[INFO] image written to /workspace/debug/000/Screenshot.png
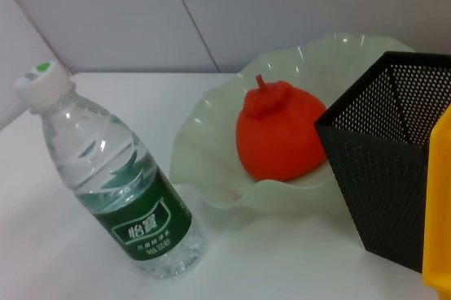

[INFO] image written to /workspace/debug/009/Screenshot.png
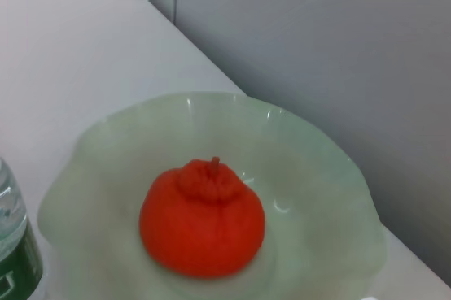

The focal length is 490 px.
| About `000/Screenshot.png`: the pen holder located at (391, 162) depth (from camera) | 9.7 inches |
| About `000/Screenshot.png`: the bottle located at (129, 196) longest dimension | 7.1 inches |
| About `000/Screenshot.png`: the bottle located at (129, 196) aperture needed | 2.3 inches |
